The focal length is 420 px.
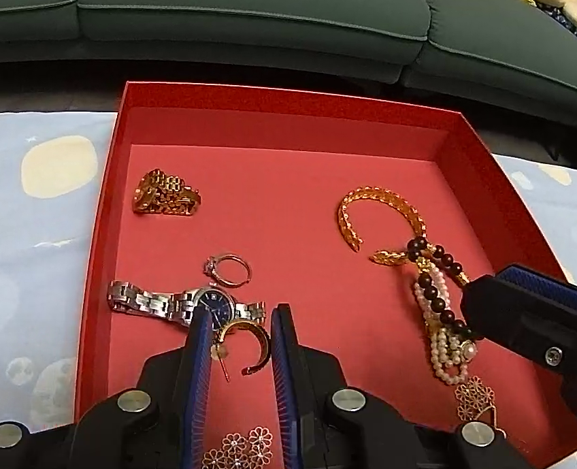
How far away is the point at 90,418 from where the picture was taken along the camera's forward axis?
0.227 feet

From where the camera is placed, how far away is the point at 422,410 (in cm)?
19.0

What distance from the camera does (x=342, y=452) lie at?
0.071 metres

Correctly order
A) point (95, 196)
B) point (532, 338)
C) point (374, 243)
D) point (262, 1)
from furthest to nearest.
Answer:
point (262, 1), point (374, 243), point (95, 196), point (532, 338)

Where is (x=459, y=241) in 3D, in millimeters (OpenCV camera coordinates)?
(117, 6, 271)

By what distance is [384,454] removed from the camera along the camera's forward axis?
0.215ft

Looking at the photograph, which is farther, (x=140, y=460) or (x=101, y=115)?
(x=101, y=115)

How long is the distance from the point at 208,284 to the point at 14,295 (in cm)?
10.0

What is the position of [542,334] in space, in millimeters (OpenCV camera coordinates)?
(68, 27, 96)

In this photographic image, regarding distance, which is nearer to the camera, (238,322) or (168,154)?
(238,322)

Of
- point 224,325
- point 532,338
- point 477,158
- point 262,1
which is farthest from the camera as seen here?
point 262,1

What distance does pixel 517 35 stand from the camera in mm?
820

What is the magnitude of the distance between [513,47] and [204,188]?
2.966 feet

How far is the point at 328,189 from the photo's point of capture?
27.5cm

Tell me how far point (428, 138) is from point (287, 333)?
0.246m

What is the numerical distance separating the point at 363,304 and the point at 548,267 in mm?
113

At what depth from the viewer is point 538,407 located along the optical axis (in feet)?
0.656

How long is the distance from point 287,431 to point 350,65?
865 millimetres

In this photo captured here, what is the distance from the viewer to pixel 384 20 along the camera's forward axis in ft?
2.437

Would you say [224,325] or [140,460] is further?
[224,325]

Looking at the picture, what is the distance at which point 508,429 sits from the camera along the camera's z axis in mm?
189

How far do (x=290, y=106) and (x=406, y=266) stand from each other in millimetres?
124

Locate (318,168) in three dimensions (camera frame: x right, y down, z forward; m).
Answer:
(0.021, -0.045, 0.286)
